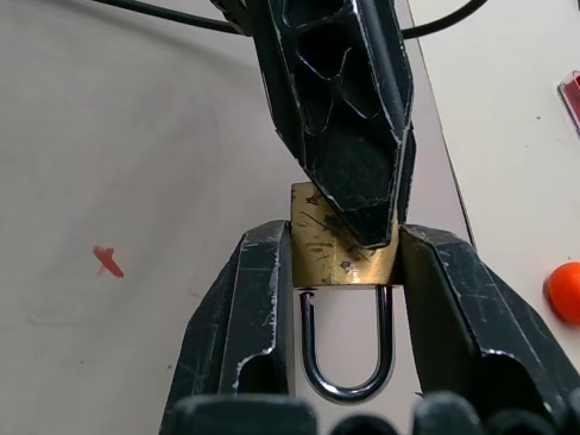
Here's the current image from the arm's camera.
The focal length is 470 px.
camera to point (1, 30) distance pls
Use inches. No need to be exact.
I'd estimate 8 in.

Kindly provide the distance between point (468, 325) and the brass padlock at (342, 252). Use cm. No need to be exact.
Estimated: 3 cm.

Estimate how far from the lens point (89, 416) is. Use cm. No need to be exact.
I'd estimate 17 cm.

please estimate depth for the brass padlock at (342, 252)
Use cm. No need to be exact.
About 10 cm from the camera.

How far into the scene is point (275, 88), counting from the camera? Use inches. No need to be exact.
It's about 4 in away.

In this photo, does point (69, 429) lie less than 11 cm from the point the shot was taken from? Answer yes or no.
No.

